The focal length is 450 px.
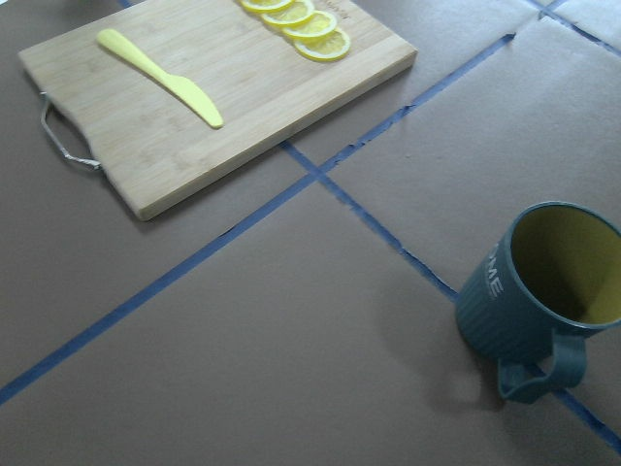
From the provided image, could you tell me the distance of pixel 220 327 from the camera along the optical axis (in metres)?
0.306

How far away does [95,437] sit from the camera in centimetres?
26.3

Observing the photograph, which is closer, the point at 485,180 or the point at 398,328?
the point at 398,328

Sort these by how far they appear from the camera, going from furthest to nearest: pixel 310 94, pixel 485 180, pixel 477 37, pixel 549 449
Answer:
pixel 477 37 > pixel 310 94 > pixel 485 180 > pixel 549 449

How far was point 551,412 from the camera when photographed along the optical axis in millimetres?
291

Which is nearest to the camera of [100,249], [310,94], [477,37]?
[100,249]

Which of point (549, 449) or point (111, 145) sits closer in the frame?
point (549, 449)

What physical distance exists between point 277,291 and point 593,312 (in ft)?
0.663

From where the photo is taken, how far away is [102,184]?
1.195 ft

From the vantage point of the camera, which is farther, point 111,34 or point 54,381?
point 111,34

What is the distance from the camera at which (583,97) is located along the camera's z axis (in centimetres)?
47.6

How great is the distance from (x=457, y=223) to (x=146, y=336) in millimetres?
252

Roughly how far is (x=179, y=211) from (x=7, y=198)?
0.134 metres

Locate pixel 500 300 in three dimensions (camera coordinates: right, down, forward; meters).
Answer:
(0.111, 0.038, 0.264)

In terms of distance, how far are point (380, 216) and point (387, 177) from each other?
4.5cm

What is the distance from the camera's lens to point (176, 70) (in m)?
0.429

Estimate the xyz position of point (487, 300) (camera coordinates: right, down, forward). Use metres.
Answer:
(0.108, 0.040, 0.276)

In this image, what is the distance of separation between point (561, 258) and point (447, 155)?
0.155m

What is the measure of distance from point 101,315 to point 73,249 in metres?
0.061

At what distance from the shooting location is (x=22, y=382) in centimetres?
27.7

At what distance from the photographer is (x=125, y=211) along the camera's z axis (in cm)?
35.4

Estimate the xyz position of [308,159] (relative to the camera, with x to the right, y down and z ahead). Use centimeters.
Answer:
(-0.3, -6.7, 39.9)

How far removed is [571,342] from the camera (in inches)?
9.49
